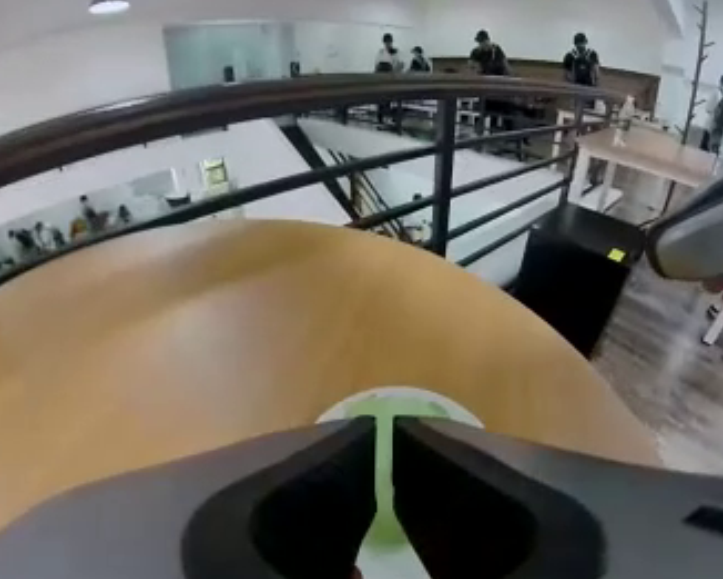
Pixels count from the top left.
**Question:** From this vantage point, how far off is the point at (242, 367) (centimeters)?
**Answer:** ~32.7 centimeters

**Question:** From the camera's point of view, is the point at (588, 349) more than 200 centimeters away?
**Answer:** no

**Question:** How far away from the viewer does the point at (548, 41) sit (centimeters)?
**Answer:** ~451.8 centimeters

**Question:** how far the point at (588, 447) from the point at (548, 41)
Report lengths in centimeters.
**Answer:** ~702.1 centimeters

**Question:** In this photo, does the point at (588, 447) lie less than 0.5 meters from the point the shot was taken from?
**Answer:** yes

